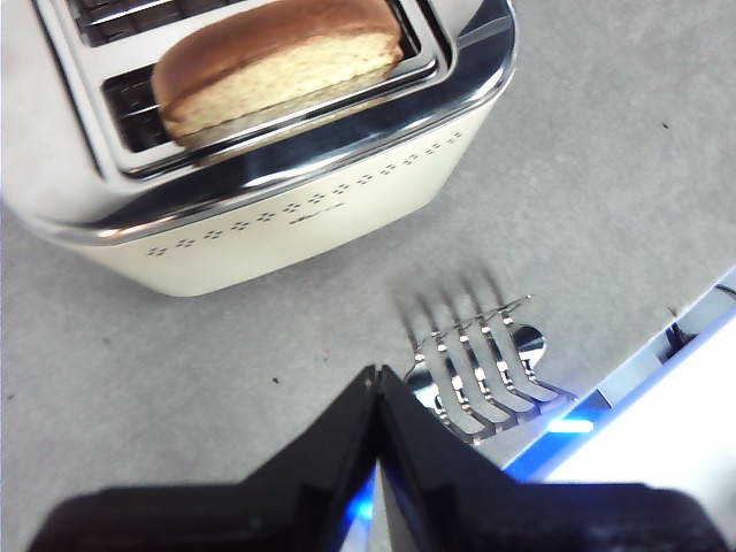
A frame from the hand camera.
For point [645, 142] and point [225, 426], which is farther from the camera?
Point [645, 142].

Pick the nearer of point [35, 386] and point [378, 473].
Point [378, 473].

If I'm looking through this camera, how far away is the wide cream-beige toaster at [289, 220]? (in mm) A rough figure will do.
275 millimetres.

